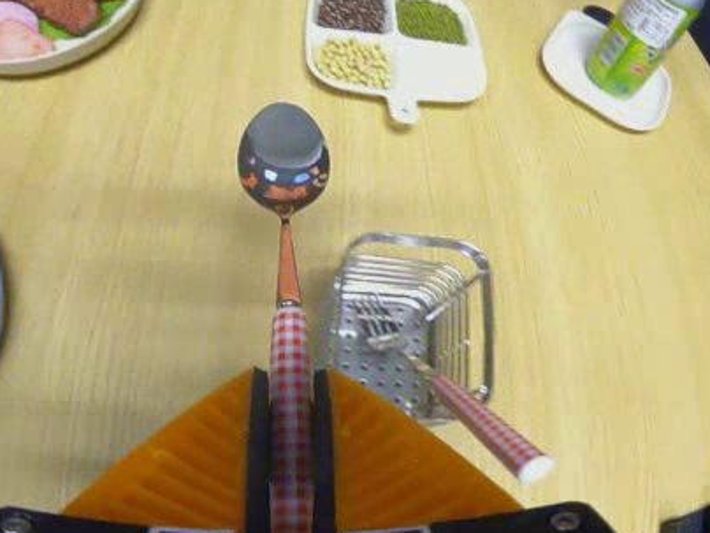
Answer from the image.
camera-to-spot at pixel 412,111 distance	41.1 cm.
distance camera to the spot at pixel 415,55	43.5 cm.
the spot at pixel 447,322 distance to camera	33.7 cm.
depth at the spot at pixel 60,95	38.6 cm.
the spot at pixel 651,29 depth value	37.7 cm.
